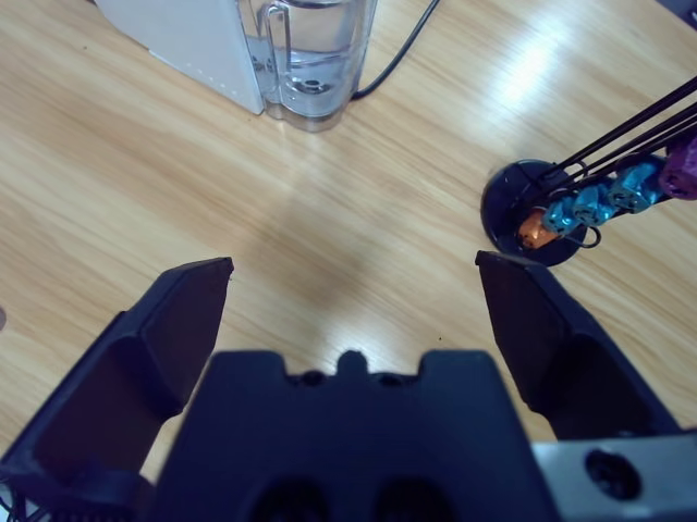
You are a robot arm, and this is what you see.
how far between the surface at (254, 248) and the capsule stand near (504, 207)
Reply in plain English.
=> Measured in 3D, the distance from the surface at (254, 248) to the capsule stand near (504, 207) is 0.245 m.
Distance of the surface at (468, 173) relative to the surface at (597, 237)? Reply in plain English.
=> The distance from the surface at (597, 237) to the surface at (468, 173) is 0.135 m.
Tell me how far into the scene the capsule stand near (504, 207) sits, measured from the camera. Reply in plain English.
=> The depth at the capsule stand near (504, 207) is 0.319 m.
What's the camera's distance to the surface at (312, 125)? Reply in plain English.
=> The distance from the camera to the surface at (312, 125) is 0.306 m.
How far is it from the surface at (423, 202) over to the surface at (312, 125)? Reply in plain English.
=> Between the surface at (423, 202) and the surface at (312, 125), the distance is 0.129 m.
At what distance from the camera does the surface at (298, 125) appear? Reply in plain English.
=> The depth at the surface at (298, 125) is 0.308 m.
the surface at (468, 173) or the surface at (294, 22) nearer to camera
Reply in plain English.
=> Of the surface at (468, 173) and the surface at (294, 22), the shallower in depth is the surface at (294, 22).
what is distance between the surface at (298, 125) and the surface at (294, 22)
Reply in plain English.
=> The 3D distance between the surface at (298, 125) and the surface at (294, 22) comes to 0.116 m.
